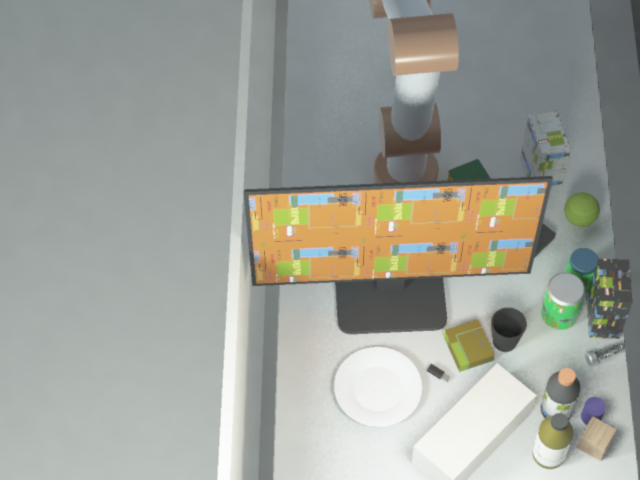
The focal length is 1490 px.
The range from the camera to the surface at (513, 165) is 3.17 metres.
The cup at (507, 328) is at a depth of 2.96 metres.
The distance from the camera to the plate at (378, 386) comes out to 2.90 metres.
